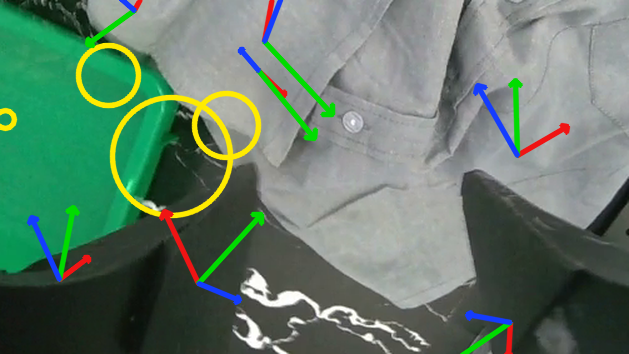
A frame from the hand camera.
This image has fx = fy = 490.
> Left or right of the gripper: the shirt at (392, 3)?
right
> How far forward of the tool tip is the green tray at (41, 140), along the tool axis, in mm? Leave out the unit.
144
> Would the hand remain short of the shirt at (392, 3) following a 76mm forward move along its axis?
yes
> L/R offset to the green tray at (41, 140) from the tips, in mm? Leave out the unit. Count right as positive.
-249
